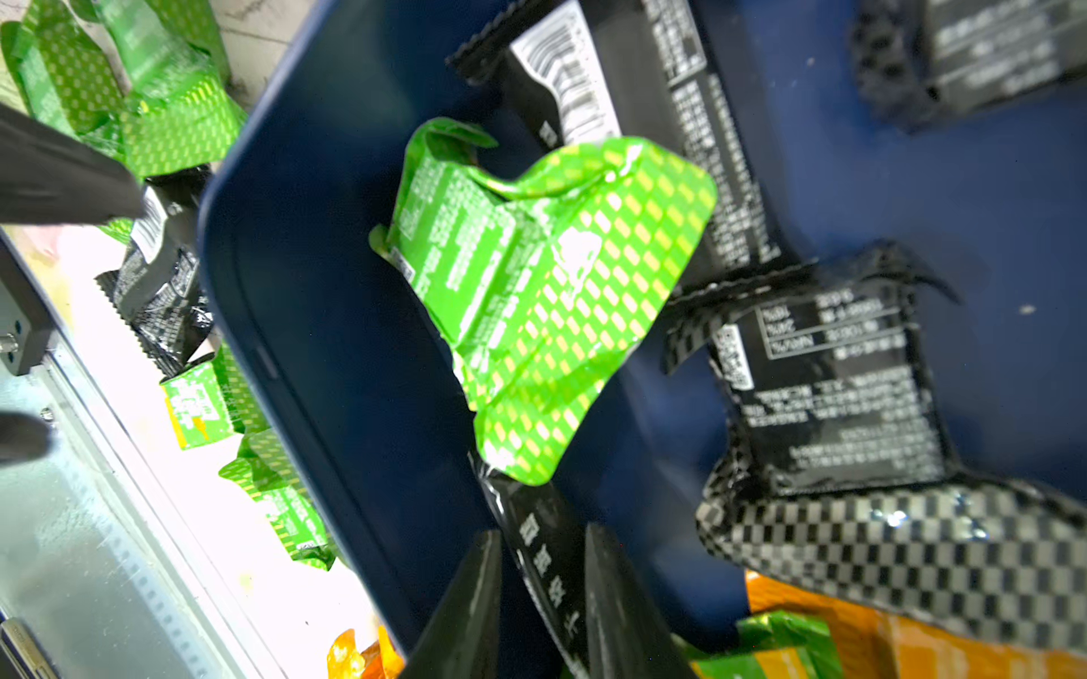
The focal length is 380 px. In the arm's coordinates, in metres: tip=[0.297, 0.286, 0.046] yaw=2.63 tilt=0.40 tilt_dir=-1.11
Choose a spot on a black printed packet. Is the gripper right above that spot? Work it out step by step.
Black printed packet: pixel (553, 583)
Where the gripper would land: (540, 550)
Gap right in the picture ≈ 0.005 m
Gap up in the picture ≈ -0.004 m
Picture right, in the arm's axes = (cos(yaw), sin(yaw)) = (cos(2.63), sin(2.63)) = (-0.872, 0.490)
Picture up, in the arm's axes = (-sin(yaw), cos(yaw)) = (-0.490, -0.872)
Move = gap right × picture right + gap up × picture up = 0.005 × (-0.872, 0.490) + (-0.004) × (-0.490, -0.872) = (-0.002, 0.006) m
Goal = tip + move = (0.297, 0.286) + (-0.002, 0.006) = (0.295, 0.292) m
Distance to move = √((-0.002)² + 0.006²) = 0.006 m
Lined up (within 0.02 m)? 0.006 < 0.02, so yes
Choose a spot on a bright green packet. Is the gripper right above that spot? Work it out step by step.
Bright green packet: pixel (546, 293)
Where the gripper would land: (540, 550)
Gap right in the picture ≈ 0.002 m
Gap up in the picture ≈ 0.061 m
Picture right, in the arm's axes = (cos(yaw), sin(yaw)) = (cos(2.63), sin(2.63)) = (-0.872, 0.490)
Picture up, in the arm's axes = (-sin(yaw), cos(yaw)) = (-0.490, -0.872)
Move = gap right × picture right + gap up × picture up = 0.002 × (-0.872, 0.490) + 0.061 × (-0.490, -0.872) = (-0.032, -0.052) m
Goal = tip + move = (0.297, 0.286) + (-0.032, -0.052) = (0.265, 0.234) m
Distance to move = √((-0.032)² + (-0.052)²) = 0.061 m
Lined up (within 0.02 m)? 0.061 ≥ 0.02, so no
